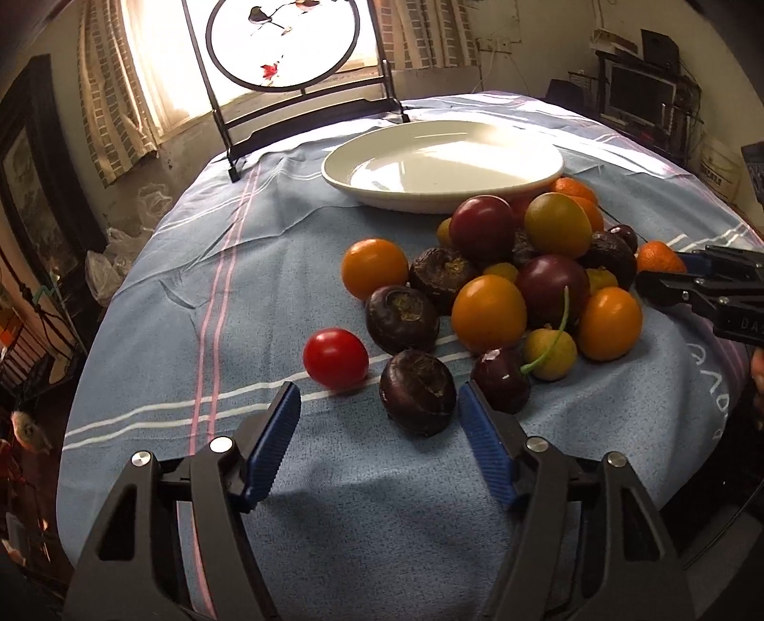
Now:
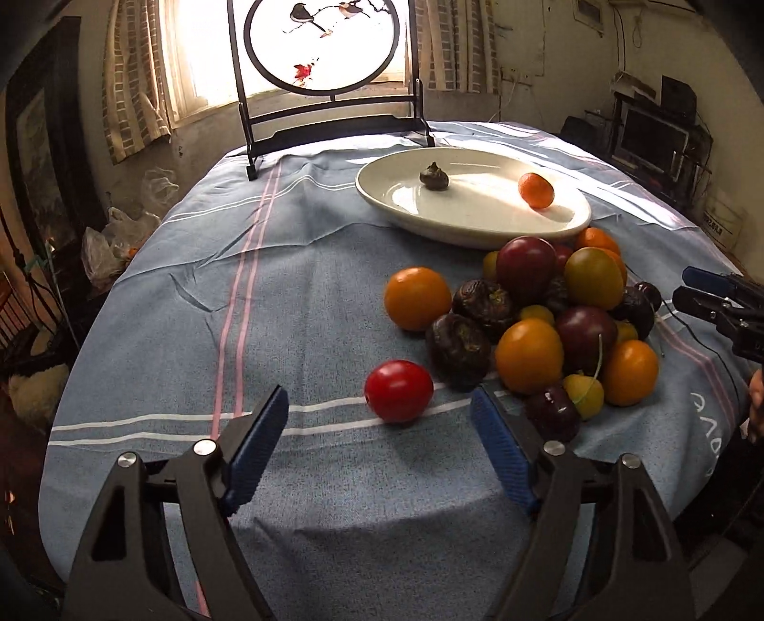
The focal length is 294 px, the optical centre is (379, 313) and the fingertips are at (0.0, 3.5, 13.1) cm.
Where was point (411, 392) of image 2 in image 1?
[343, 358]
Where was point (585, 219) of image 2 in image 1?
[557, 170]
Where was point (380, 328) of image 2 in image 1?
[341, 303]
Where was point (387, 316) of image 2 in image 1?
[346, 290]
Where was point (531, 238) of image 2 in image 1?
[484, 196]
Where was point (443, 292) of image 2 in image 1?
[396, 260]
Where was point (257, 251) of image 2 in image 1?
[235, 247]
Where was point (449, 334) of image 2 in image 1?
[384, 305]
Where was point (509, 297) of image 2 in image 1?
[469, 265]
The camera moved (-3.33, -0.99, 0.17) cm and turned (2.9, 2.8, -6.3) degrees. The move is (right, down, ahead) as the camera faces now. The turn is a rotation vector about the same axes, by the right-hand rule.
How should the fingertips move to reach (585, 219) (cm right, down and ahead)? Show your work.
In image 1: (557, 170)
Lens distortion: too large to triangulate
Depth ≈ 21.3 cm
Right of the camera ≈ 19.1 cm
Down from the camera ≈ -8.7 cm
From the fingertips = (right, down, depth) − fingertips = (19.1, -8.7, 21.3) − (0.0, 3.5, 13.1) = (19.1, -12.2, 8.2) cm
Would the fingertips close on that exact spot? no
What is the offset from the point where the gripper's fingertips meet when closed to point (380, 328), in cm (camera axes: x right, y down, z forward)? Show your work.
In image 1: (341, 303)
Lens distortion: small
Corrected for the turn = (341, 303) rotated by (-2.9, -2.8, 6.3) degrees = (327, 313)
Disparity in x = 327 − 380 = -53 px
Pixels from centre = 327 − 379 = -52 px
Depth = (focal length × move right − pixels from centre × move ahead) / disparity = (294 × (-3.33) − (-52) × 0.17) / (-53) = (-979.02 − (-8.84)) / (-53) = -970.18 / (-53) = 18.3 cm
Right of the camera = (x − centre x) × depth / focal length = (380 − 379) × 18.3 / 294 = 0.1 cm
Down from the camera = (y − centre y) × depth / focal length = (328 − 313) × 18.3 / 294 = 0.9 cm
From the fingertips = (right, down, depth) − fingertips = (0.1, 0.9, 18.3) − (0.0, 3.5, 13.1) = (0.1, -2.6, 5.2) cm
Would the fingertips close on that exact spot? no
